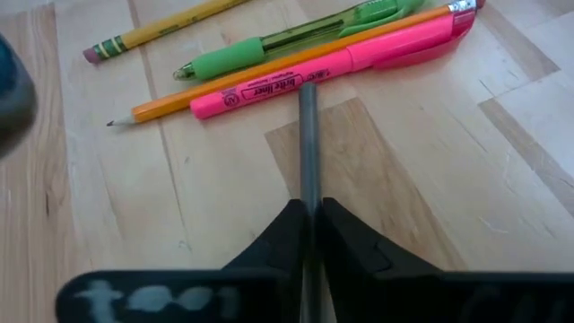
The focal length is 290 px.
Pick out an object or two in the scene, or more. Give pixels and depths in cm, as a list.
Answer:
- pink highlighter [332,66]: 10.3 cm
- yellow pencil [158,29]: 12.3 cm
- grey pen [308,143]: 9.7 cm
- orange pencil [287,58]: 10.6 cm
- green pen [296,38]: 11.2 cm

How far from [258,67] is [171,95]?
0.112ft

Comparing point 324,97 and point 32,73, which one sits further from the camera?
point 32,73

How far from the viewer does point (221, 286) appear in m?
0.035

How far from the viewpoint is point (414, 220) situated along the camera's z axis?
0.086 meters

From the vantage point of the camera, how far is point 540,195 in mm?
91

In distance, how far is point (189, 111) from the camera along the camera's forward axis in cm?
10.8

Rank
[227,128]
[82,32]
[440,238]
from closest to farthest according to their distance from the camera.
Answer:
1. [440,238]
2. [227,128]
3. [82,32]

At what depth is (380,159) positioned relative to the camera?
9.4cm

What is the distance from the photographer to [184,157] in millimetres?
102

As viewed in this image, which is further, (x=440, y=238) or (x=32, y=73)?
(x=32, y=73)

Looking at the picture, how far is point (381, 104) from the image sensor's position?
10.2cm

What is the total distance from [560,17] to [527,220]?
88mm

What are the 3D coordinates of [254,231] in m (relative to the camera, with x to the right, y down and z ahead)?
(-0.011, 0.021, 0.091)

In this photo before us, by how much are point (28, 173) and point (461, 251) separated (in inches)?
5.88

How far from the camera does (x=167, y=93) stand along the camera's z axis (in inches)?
4.53

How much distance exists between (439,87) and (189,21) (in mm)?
106

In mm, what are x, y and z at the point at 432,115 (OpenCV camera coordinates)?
(51, -18, 103)
